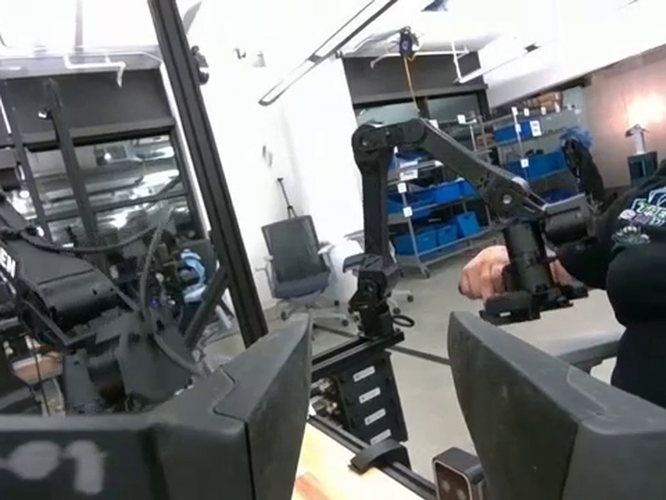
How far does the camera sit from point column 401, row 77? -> 543.3 centimeters
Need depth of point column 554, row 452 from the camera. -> 6.2 centimeters
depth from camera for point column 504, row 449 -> 7.7 centimeters
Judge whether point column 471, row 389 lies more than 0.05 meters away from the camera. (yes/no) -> yes
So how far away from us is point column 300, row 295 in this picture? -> 397.4 centimeters
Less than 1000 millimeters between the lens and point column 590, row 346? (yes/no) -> yes
